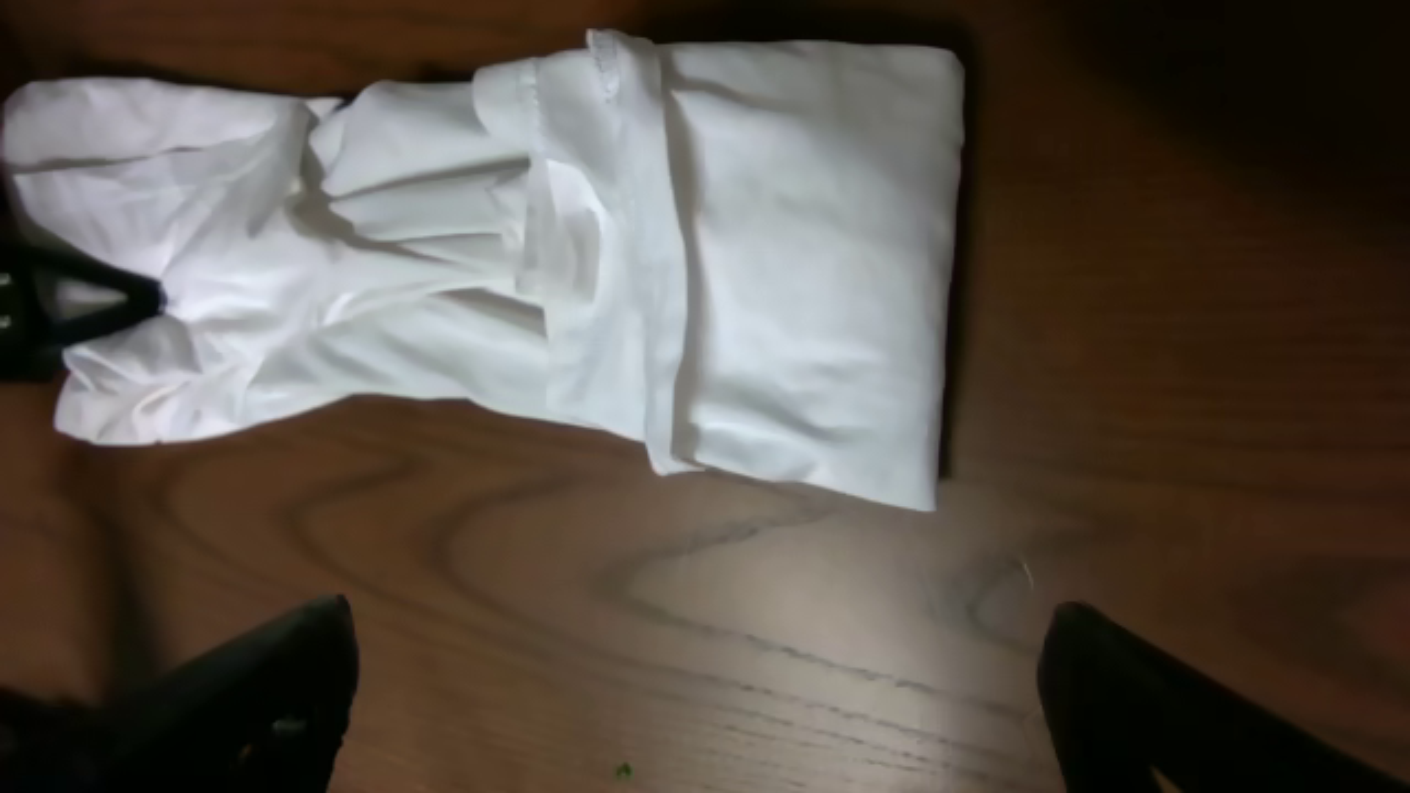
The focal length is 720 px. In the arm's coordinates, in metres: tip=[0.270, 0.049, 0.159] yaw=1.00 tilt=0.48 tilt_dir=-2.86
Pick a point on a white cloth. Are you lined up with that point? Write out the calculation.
White cloth: pixel (613, 239)
Spot straight below the gripper: (871, 446)
Error right in the picture ≈ -0.092 m
Error up in the picture ≈ 0.069 m
Picture right, in the arm's axes = (cos(yaw), sin(yaw)) = (cos(1.00), sin(1.00)) = (0.540, 0.841)
Picture up, in the arm's axes = (-sin(yaw), cos(yaw)) = (-0.841, 0.540)
Move = error right × picture right + error up × picture up = -0.092 × (0.540, 0.841) + 0.069 × (-0.841, 0.540) = (-0.108, -0.040) m
Target = tip + move = (0.270, 0.049) + (-0.108, -0.040) = (0.162, 0.009) m
Distance to move = √((-0.108)² + (-0.040)²) = 0.115 m
Lined up (within 0.02 m)? 0.115 ≥ 0.02, so no
